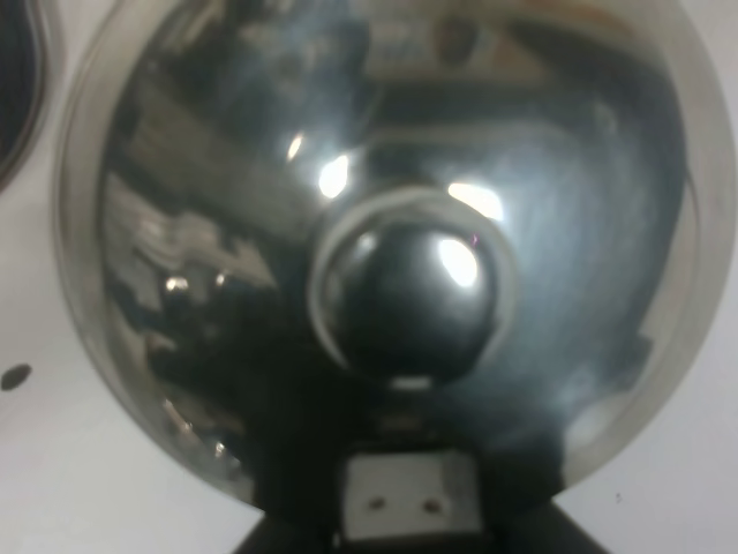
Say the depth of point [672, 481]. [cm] Around 29.0 cm.
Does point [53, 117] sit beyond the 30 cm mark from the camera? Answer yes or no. No
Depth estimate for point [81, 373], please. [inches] Close to 8.9 in.
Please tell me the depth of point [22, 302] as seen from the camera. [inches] 7.7 in from the camera.
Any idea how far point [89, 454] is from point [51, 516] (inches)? My estimate is 1.3 in.
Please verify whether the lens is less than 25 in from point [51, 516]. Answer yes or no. Yes
